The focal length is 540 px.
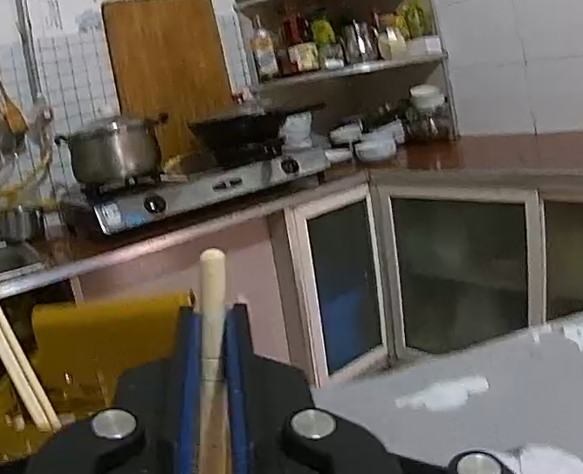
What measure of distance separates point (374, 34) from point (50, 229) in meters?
1.284

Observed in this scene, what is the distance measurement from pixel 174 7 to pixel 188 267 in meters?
0.987

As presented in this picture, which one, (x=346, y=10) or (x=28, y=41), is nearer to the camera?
(x=28, y=41)

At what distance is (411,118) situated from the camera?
6.333 ft

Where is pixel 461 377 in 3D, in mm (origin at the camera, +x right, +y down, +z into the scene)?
(151, 124, 446)

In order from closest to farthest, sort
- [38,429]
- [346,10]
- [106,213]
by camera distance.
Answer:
1. [38,429]
2. [106,213]
3. [346,10]

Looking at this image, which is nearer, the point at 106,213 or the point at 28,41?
the point at 106,213

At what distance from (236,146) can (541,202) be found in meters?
0.862

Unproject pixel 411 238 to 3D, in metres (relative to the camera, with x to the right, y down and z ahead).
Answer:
(0.354, 0.009, 1.558)

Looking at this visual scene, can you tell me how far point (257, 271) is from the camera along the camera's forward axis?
1437mm

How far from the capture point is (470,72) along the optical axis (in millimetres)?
1816

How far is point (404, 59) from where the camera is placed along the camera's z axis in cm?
181.2

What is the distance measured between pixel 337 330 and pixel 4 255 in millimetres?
959

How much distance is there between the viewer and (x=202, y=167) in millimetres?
1566

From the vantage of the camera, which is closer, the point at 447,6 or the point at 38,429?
the point at 38,429

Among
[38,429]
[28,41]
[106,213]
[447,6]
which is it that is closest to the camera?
[38,429]

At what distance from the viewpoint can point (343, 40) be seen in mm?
1865

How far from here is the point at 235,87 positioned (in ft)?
6.327

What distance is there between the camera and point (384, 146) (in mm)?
1722

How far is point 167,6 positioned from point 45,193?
774mm

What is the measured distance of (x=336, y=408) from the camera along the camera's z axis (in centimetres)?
44.0

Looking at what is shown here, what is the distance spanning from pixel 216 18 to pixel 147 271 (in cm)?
108.9

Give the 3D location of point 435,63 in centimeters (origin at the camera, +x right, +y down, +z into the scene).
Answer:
(55.8, -63.3, 190.0)
